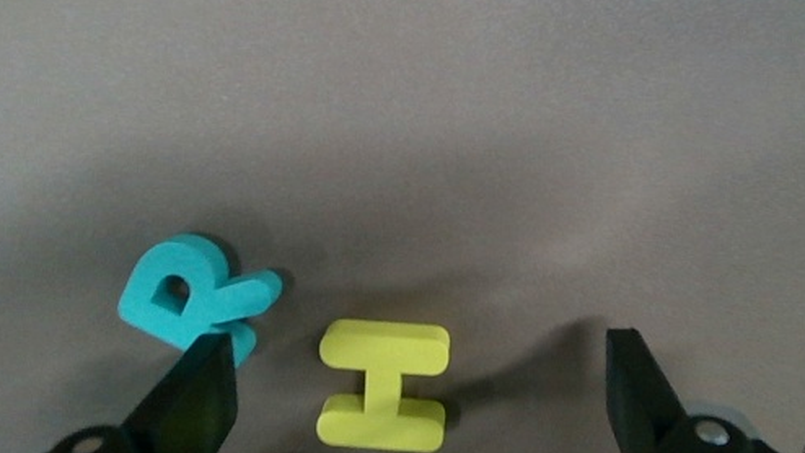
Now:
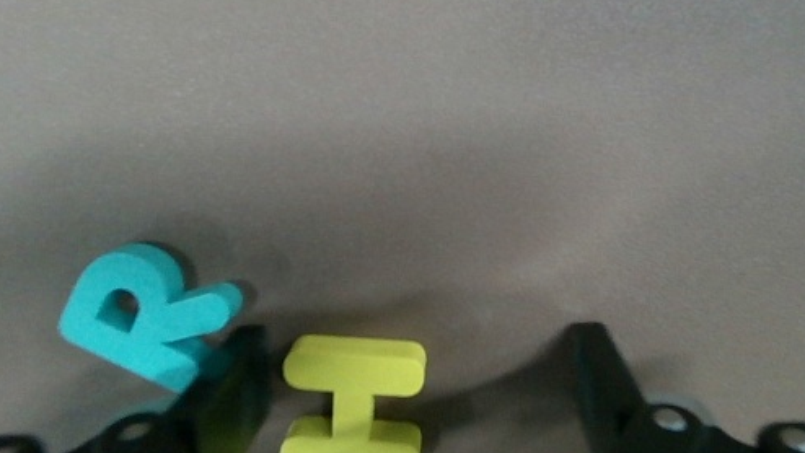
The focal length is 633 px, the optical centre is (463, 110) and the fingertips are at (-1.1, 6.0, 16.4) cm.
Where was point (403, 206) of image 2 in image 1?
[429, 200]
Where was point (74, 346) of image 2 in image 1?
[131, 326]
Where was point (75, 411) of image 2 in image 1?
[130, 387]
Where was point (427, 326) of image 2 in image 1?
[451, 311]
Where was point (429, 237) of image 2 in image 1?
[453, 229]
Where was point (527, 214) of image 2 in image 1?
[542, 208]
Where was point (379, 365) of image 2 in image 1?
[406, 347]
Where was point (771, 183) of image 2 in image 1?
[769, 181]
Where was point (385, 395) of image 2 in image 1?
[412, 373]
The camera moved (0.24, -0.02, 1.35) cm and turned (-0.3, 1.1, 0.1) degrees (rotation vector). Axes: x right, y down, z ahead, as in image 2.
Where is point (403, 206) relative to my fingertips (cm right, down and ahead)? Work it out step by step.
Same point in image 1: (429, 200)
Lens distortion: small
Corrected for the turn = (429, 200) rotated by (0.3, -1.1, -0.1) degrees = (417, 197)
Shift in x = 417 - 403 = 14 px
Pixels from centre = 417 - 463 = -46 px
Depth = (focal length · move right - pixels from centre · move ahead) / shift = (633 · 0.24 - (-46) · 1.35) / 14 = (151.92 - (-62.1)) / 14 = 214.02 / 14 = 15.3 cm
Right of the camera = (x - centre x) · depth / focal length = (403 - 463) · 15.3 / 633 = -1.5 cm
Down from the camera = (y - centre y) · depth / focal length = (206 - 110) · 15.3 / 633 = 2.3 cm
Offset = (right, down, depth) - fingertips = (-1.5, 2.3, 15.3) - (-1.1, 6.0, 16.4) = (-0.4, -3.7, -1.1) cm
Would the fingertips close on that exact spot? no
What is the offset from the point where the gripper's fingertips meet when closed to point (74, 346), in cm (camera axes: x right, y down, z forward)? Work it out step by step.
Same point in image 1: (131, 326)
Lens distortion: small
Corrected for the turn = (131, 326) rotated by (0.3, -1.1, -0.1) degrees = (116, 325)
Shift in x = 116 - 74 = 42 px
Pixels from centre = 116 - 463 = -347 px
Depth = (focal length · move right - pixels from centre · move ahead) / shift = (633 · 0.24 - (-347) · 1.35) / 42 = (151.92 - (-468.45)) / 42 = 620.37 / 42 = 14.8 cm
Right of the camera = (x - centre x) · depth / focal length = (74 - 463) · 14.8 / 633 = -9.1 cm
Down from the camera = (y - centre y) · depth / focal length = (346 - 110) · 14.8 / 633 = 5.5 cm
Offset = (right, down, depth) - fingertips = (-9.1, 5.5, 14.8) - (-1.1, 6.0, 16.4) = (-8.0, -0.5, -1.6) cm
Would the fingertips close on that exact spot? no
